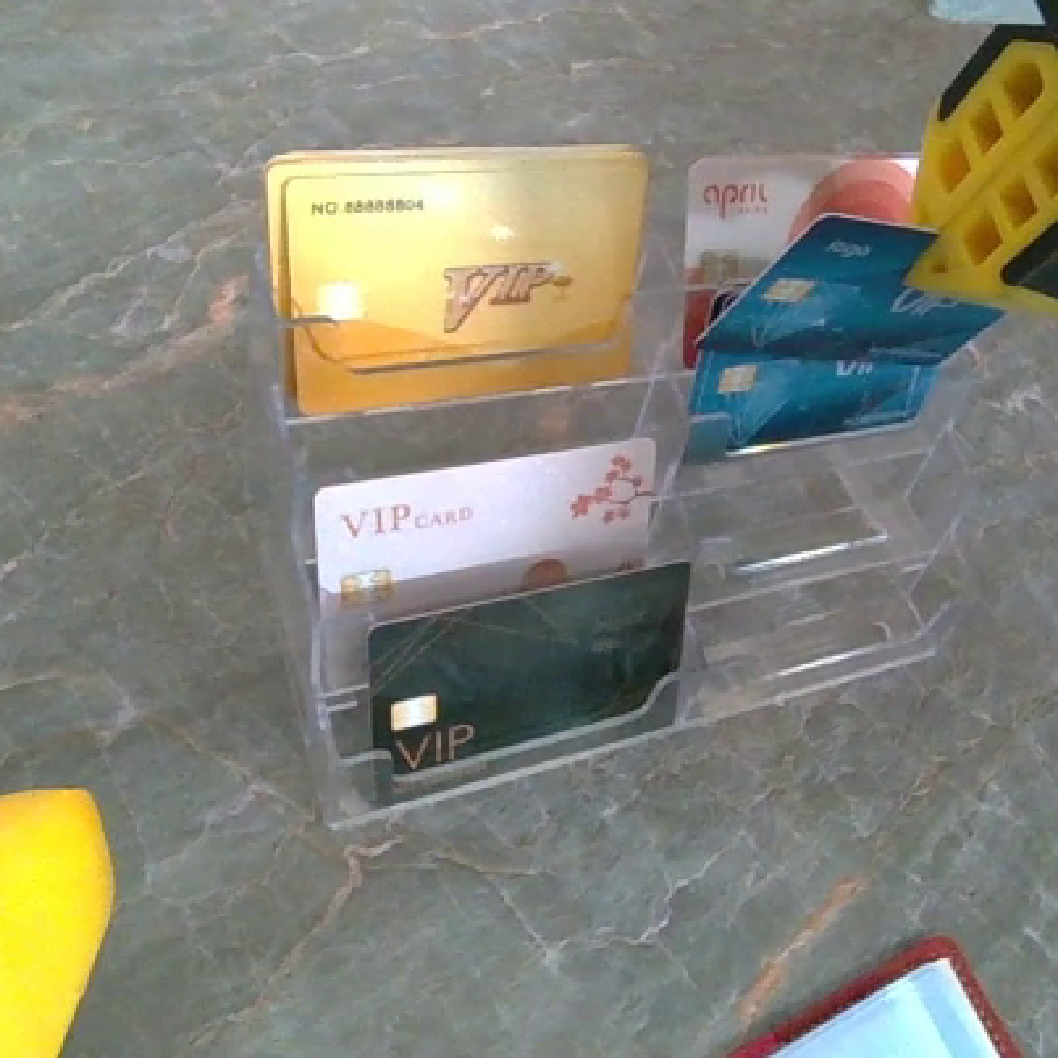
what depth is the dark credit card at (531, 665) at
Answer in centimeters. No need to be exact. approx. 26 centimeters
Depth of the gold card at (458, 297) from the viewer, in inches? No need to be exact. approx. 10 inches
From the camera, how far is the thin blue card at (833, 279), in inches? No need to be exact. approx. 9 inches
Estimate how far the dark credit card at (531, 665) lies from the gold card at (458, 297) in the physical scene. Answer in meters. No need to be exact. approx. 0.09 meters
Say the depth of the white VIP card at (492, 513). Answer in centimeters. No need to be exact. approx. 25 centimeters
